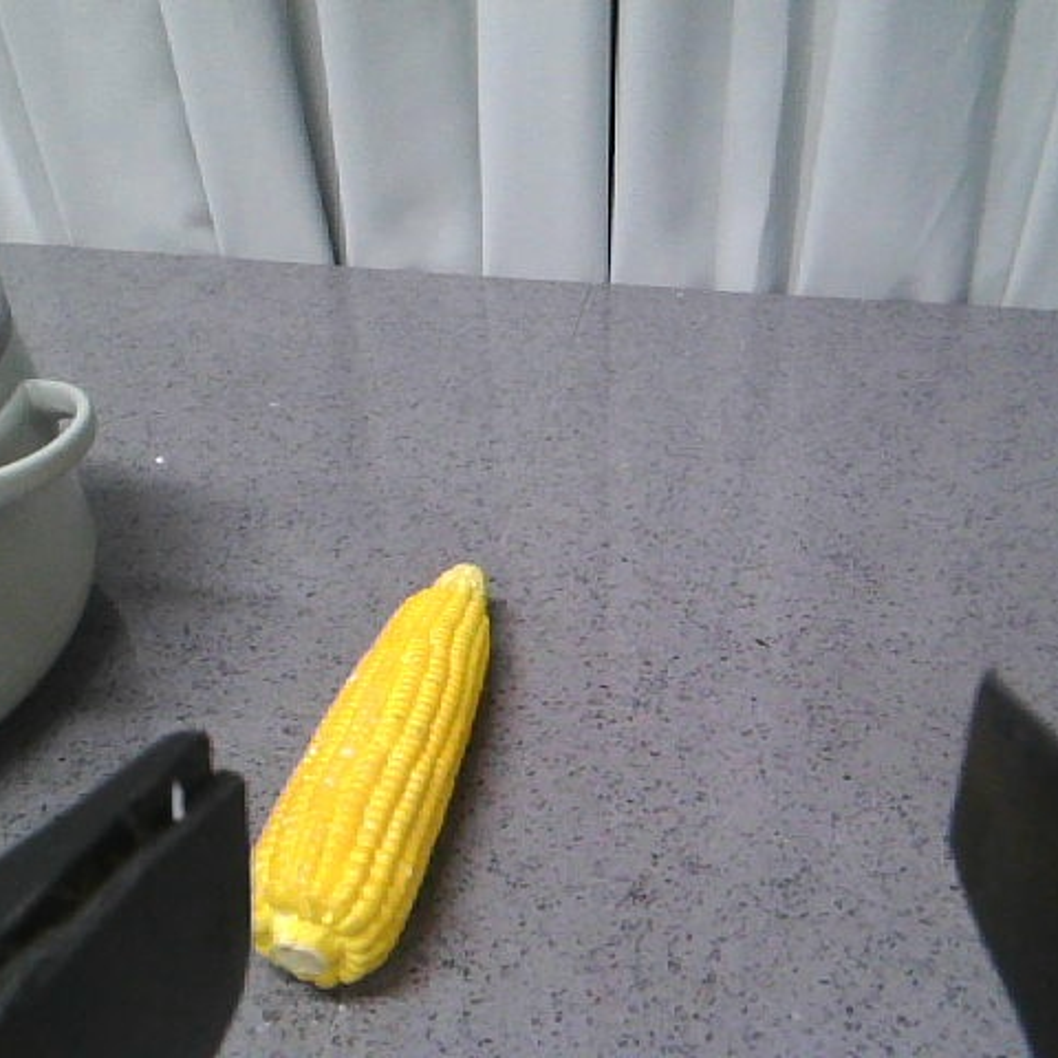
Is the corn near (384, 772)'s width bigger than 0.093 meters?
No.
